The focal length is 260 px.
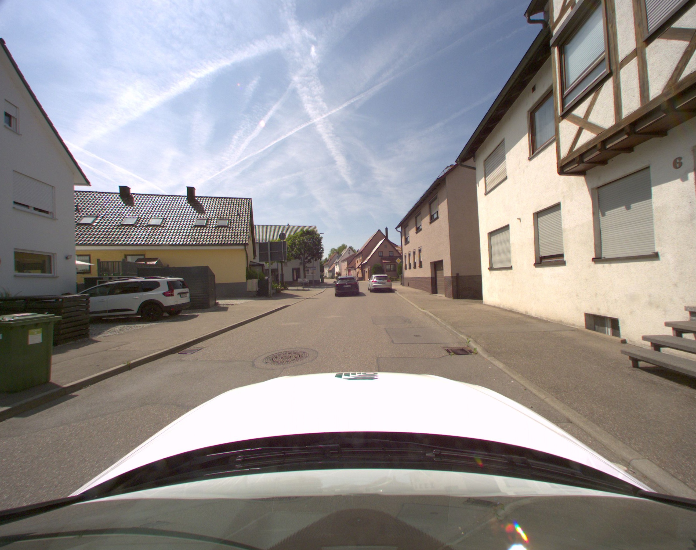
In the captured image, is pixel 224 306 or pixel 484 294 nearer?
pixel 484 294

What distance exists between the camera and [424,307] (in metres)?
10.6

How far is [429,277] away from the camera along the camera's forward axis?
18023mm

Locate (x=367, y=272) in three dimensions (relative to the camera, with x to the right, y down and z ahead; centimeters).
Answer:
(287, -16, 5156)

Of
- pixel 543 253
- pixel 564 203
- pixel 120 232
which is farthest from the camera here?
pixel 120 232

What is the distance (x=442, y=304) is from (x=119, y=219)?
73.2ft

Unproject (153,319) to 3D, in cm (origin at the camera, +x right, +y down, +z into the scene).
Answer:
(-748, 172, 978)

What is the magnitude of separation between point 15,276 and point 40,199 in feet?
11.2

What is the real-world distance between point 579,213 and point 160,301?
12953 millimetres

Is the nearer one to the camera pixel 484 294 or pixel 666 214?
pixel 666 214

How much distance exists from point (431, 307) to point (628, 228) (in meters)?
6.64

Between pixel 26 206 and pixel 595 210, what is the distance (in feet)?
60.8

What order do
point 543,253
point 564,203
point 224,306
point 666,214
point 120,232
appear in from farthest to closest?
point 120,232
point 224,306
point 543,253
point 564,203
point 666,214

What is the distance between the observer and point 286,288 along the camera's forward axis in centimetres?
2977

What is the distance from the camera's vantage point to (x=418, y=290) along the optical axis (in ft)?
63.6

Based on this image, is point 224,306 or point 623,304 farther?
point 224,306

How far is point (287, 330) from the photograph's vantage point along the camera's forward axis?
298 inches

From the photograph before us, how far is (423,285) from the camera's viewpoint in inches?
771

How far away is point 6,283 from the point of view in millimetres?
9364

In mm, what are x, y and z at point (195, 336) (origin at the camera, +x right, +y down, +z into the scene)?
(-4298, 1698, 7119)

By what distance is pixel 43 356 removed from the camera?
394 cm

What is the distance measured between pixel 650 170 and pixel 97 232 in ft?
82.7

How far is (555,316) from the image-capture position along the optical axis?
6.43 meters
